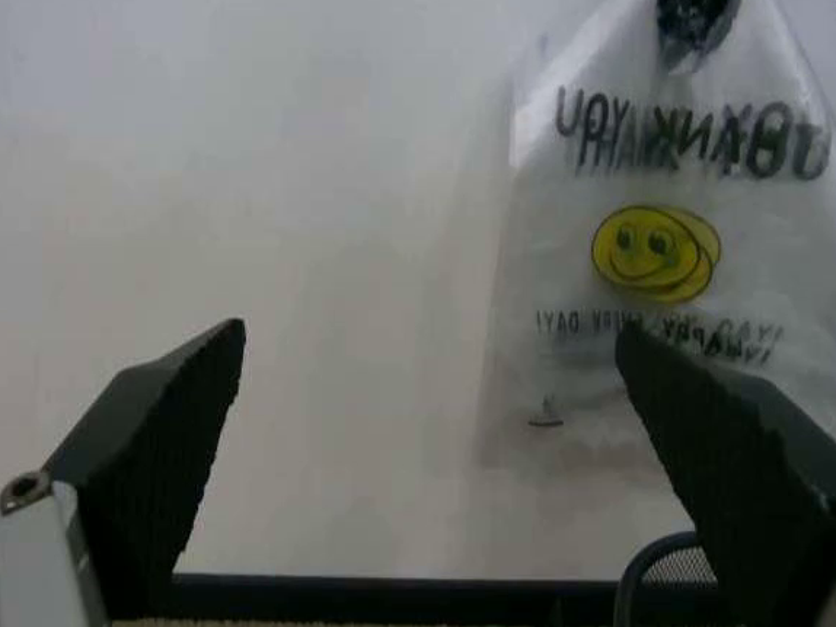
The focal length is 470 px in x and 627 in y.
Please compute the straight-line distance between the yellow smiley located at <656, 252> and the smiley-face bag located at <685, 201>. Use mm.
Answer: Estimated: 42 mm.
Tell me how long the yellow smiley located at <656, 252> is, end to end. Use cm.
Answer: Around 11.2 cm long.
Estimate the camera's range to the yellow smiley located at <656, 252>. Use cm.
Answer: I'd say 46.1 cm.
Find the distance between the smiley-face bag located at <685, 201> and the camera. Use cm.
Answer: 44.6 cm or so.
